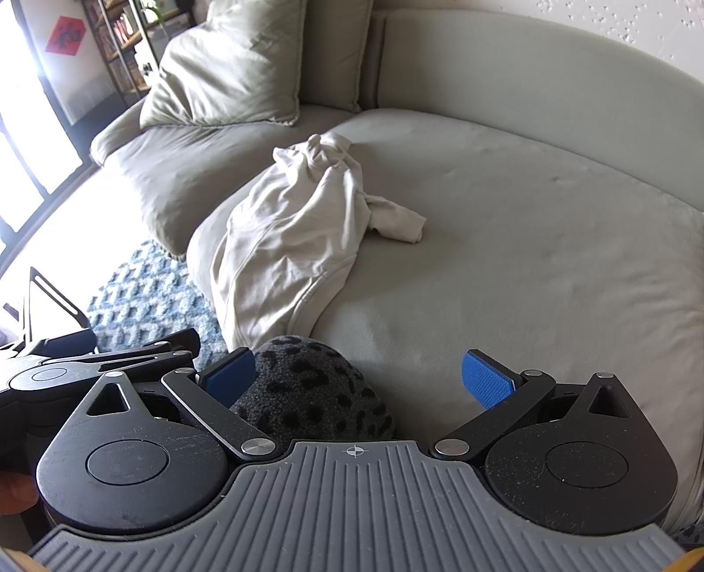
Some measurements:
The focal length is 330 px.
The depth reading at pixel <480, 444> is 6.0 centimeters.
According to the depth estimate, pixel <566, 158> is 51.2 centimeters from the camera.
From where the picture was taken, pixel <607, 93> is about 43.4 centimeters away.
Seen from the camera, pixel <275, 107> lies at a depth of 77.3 centimeters.
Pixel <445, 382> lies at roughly 29.1 centimeters from the camera.
